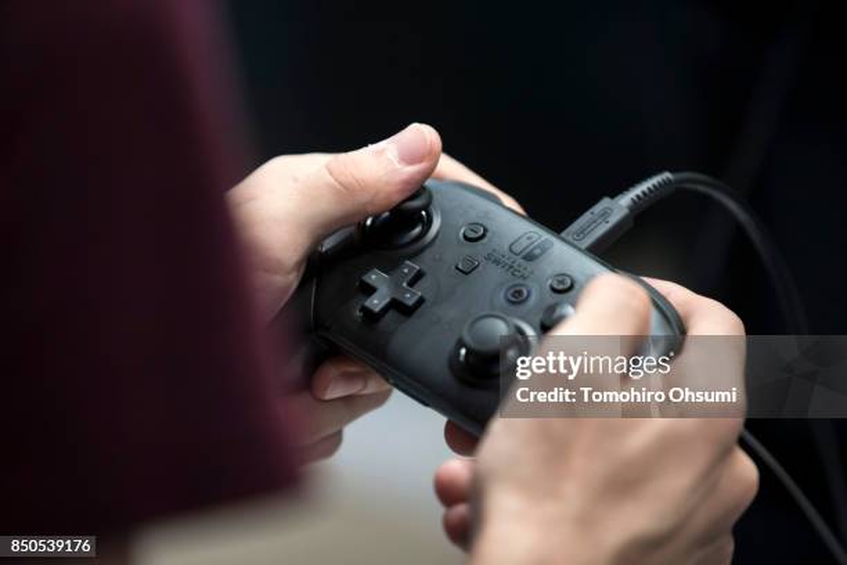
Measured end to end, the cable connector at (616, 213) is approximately 4.3 cm.
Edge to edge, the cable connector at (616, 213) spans 1.4 cm.
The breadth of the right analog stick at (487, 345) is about 1.8 cm.
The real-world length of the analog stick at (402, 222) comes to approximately 2.4 cm.
